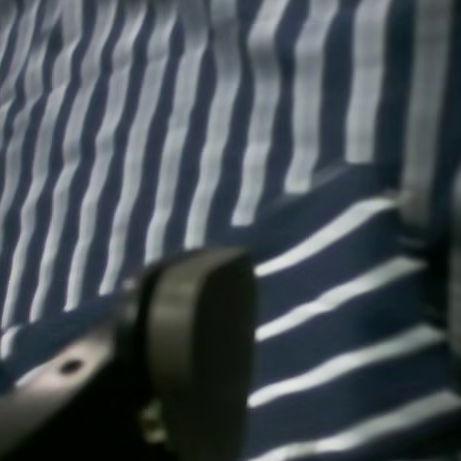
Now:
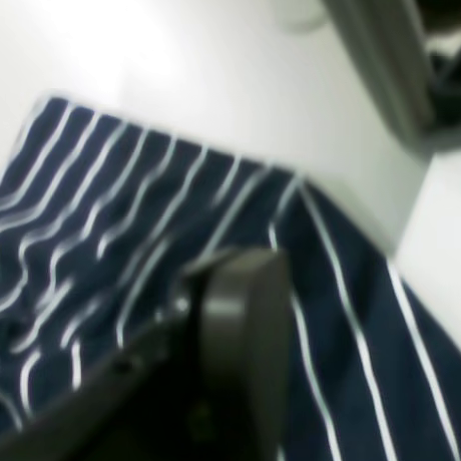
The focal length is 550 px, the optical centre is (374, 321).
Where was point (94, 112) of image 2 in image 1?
out of view
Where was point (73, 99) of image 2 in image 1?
out of view
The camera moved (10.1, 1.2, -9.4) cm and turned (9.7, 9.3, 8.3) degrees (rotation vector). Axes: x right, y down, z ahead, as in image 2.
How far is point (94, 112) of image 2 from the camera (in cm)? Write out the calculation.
Same point in image 1: out of view, so can't triangulate
Depth by eye: about 36.6 cm
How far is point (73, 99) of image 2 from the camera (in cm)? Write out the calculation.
Same point in image 1: out of view, so can't triangulate
Depth by eye: about 37.9 cm
